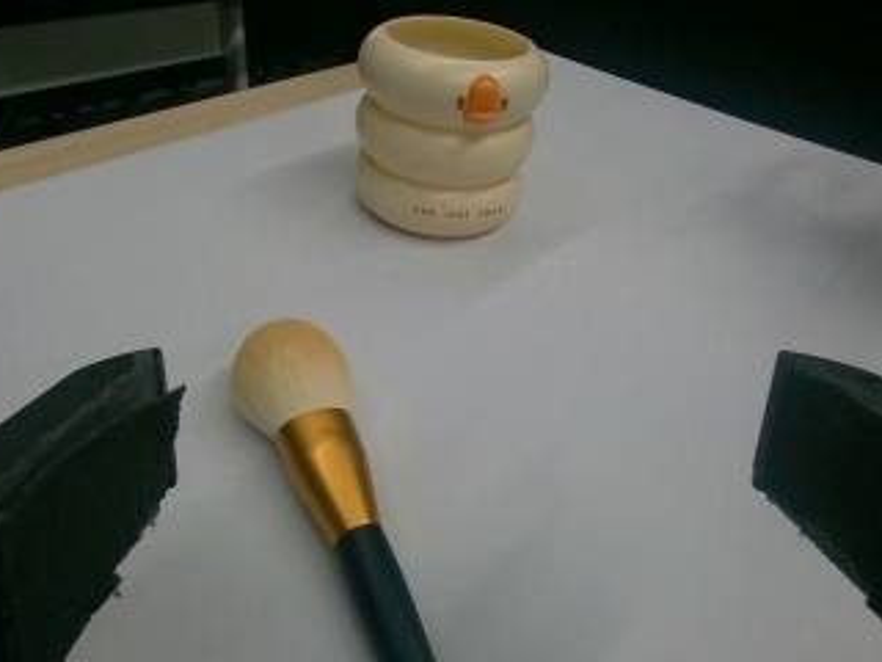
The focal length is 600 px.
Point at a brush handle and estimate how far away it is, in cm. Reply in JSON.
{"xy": [378, 591], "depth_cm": 18.0}
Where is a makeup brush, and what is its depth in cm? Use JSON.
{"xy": [290, 365], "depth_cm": 22.3}
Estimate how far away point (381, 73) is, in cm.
30.1
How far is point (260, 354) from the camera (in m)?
0.23
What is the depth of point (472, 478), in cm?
23.1
